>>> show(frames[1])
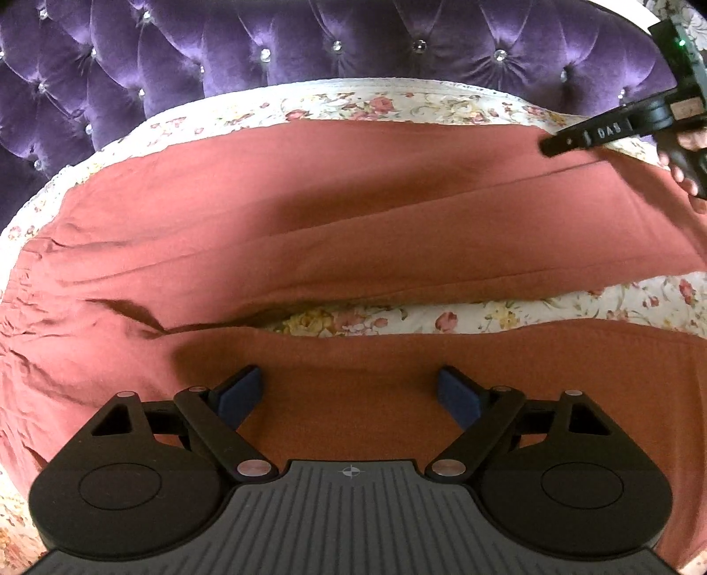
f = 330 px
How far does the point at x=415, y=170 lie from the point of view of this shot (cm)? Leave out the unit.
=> 21.6
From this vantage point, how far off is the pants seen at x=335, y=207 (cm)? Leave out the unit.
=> 20.4
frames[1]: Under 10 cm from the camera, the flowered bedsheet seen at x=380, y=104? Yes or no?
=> no
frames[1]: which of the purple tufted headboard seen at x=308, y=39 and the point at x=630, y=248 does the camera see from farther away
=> purple tufted headboard seen at x=308, y=39
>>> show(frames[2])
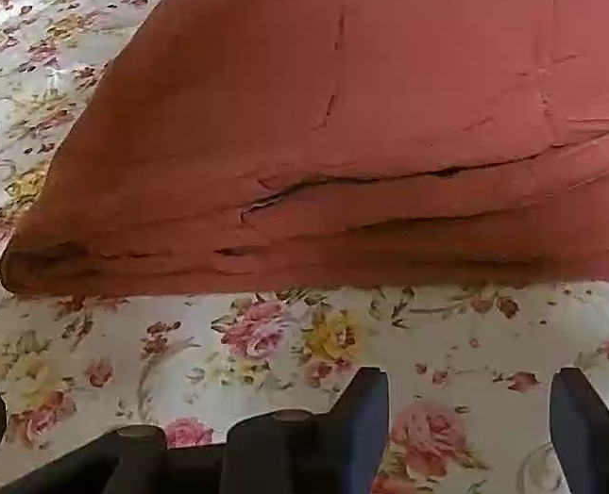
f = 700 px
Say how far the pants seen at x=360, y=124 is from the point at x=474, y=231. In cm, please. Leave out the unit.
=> 6.9
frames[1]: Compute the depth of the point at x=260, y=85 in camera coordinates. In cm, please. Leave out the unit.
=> 35.4
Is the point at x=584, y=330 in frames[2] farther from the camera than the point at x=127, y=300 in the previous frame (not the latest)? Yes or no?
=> yes
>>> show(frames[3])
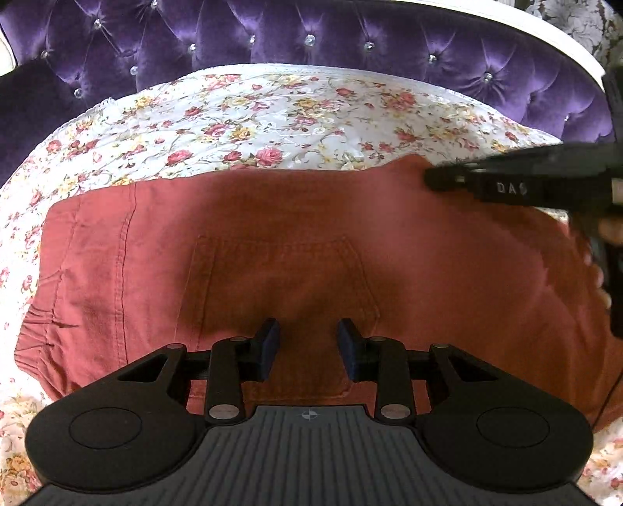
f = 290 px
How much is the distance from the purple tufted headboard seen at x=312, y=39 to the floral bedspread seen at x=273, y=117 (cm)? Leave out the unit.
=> 20.8
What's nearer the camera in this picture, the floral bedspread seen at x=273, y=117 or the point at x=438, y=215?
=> point at x=438, y=215
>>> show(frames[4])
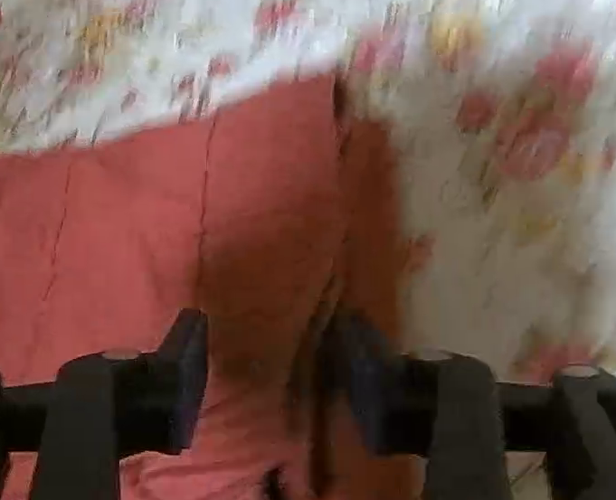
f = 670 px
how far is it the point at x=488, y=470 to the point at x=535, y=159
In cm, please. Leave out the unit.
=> 15.4
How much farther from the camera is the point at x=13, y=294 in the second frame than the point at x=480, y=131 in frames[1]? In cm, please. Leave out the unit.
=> 6.8
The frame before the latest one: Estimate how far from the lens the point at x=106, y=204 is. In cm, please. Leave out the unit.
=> 18.0
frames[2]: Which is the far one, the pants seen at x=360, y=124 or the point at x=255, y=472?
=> pants seen at x=360, y=124
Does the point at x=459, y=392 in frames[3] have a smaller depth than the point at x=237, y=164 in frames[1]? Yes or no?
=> yes
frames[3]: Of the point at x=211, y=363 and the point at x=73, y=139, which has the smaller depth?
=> point at x=211, y=363
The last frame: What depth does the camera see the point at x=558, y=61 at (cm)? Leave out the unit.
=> 22.0
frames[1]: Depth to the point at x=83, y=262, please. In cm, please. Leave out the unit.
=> 18.8
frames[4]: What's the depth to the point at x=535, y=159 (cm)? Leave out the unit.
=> 20.5
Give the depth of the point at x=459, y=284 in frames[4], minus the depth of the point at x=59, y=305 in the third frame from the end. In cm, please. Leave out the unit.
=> -11.0
